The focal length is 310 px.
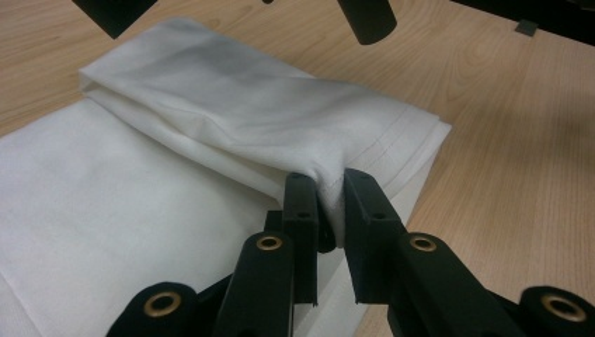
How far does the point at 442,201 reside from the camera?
171mm

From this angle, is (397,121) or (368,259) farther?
(397,121)

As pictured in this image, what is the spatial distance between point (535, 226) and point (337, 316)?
0.415 feet

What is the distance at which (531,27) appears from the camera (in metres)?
0.361

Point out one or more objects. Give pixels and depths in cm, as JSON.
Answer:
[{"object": "cloth", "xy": [211, 120], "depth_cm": 14.0}]

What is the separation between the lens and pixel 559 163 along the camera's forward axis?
206 mm

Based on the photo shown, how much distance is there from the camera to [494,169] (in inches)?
7.65

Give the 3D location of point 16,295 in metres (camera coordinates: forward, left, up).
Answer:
(0.107, 0.100, -0.045)

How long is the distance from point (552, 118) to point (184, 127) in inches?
10.84

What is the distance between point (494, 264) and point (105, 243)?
17.8cm

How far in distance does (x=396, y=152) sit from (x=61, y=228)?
0.152 metres

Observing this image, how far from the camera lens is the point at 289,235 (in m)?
0.074

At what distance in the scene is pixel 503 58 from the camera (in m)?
0.305

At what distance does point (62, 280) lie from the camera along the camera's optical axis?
0.369 feet

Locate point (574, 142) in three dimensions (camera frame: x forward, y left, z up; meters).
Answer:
(0.224, -0.205, 0.020)

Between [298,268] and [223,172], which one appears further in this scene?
[223,172]

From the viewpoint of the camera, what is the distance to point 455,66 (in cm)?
28.2

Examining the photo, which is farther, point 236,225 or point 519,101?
point 519,101
